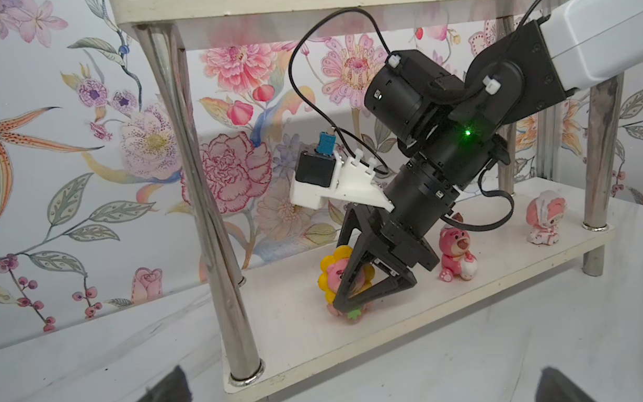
### The spot at (534, 296) is further than the spot at (364, 277) by how much in mm? Roughly is fine.
97 mm

### How much is the distance from the spot at (165, 353) to the spot at (364, 277) in mm? Roughly is fine.
301 mm

### Depth to the spot at (165, 353), please. Measure in mm. Roughly is fine.
485 mm

### Identify the one closer to the camera: the spot at (628, 395) or the spot at (305, 272).
the spot at (628, 395)

### does the camera sit more than 600 mm from the spot at (362, 222)
(Y/N)
N

### If you stretched a string from the spot at (576, 43) straight to the spot at (362, 222), how long would it be in mm? Roughly is fine.
212 mm

### Find the real distance, not the image one, between the spot at (628, 395) and the spot at (305, 272). Measure in mm. Roughly is fine.
355 mm

### What's the depth of the spot at (576, 43) in this frame in mm? Roughly is fine.
219 mm

